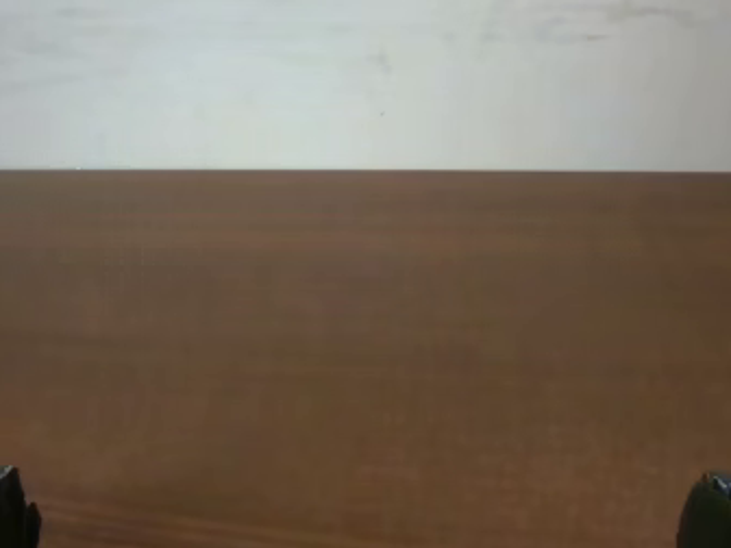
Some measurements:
nearer item, pixel (542, 507) vs pixel (75, 375) = Pixel (542, 507)
pixel (14, 35)–pixel (575, 355) distance = 21.5 inches
est. distance pixel (488, 440) to pixel (112, 414) = 7.7 inches
less depth (pixel (112, 414) vs pixel (412, 529)) = Pixel (412, 529)
viewer distance to pixel (14, 35) = 24.1 inches
pixel (412, 529) / pixel (542, 507) distance = 2.3 inches
foreground pick, pixel (575, 355) vs pixel (488, 440) = Pixel (488, 440)
